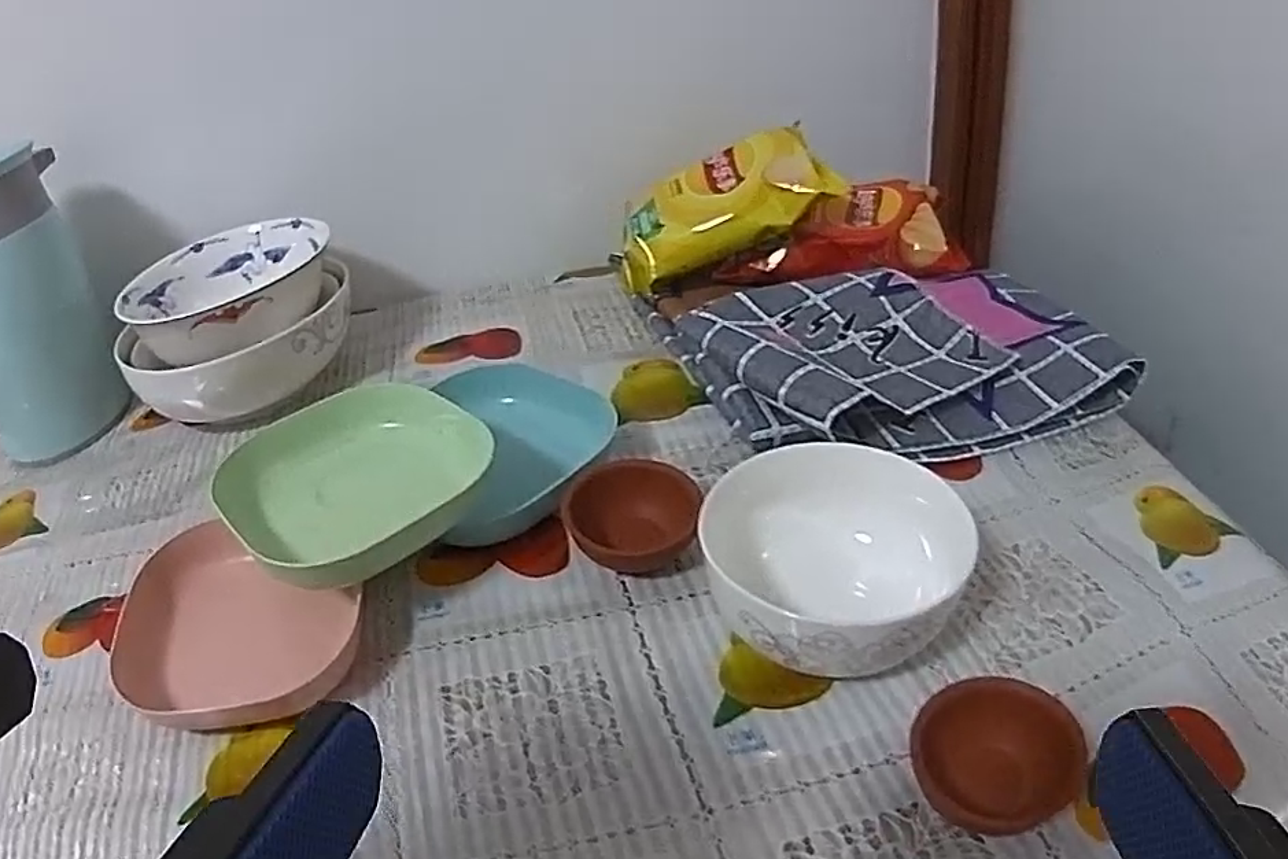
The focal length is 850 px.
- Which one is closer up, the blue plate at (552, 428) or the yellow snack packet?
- The blue plate.
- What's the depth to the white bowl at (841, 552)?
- 41.5 centimetres.
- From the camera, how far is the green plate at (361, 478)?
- 43.5 centimetres.
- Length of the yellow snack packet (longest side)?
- 16.7 centimetres.
